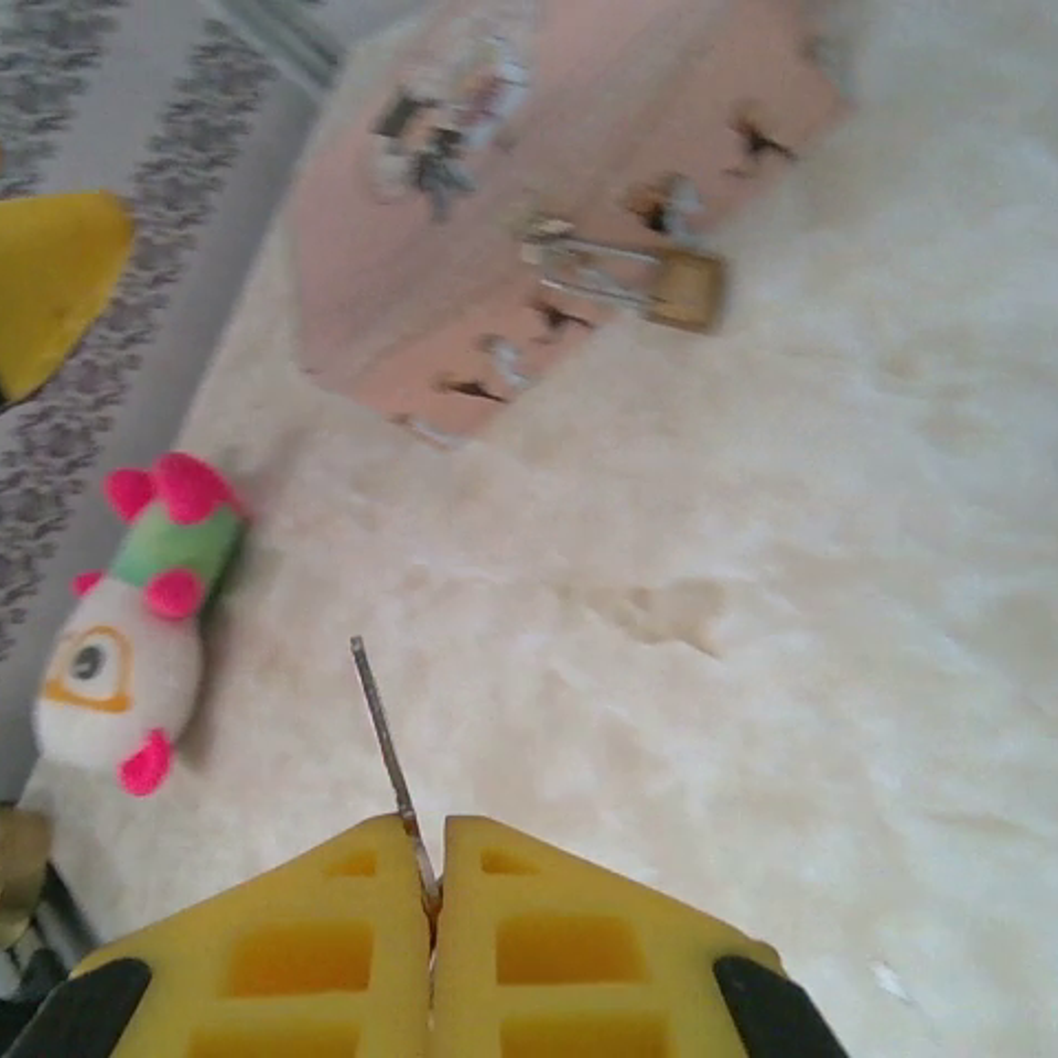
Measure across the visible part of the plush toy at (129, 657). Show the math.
Real size ≈ 18.8 cm
Edge pixels: (95, 768), (192, 456)
Apparent size = √((192 - 95)² + (768 - 456)²) = 327 px
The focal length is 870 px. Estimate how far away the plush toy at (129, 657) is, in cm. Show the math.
Depth = focal length · real size / apparent size = 870 · 18.8 / 327 = 50.0 cm
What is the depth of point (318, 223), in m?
0.455
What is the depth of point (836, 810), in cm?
24.8
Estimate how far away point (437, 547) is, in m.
0.423
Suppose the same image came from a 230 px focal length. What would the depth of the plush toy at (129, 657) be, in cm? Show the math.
Depth = focal length · real size / apparent size = 230 · 18.8 / 327 = 13.2 cm
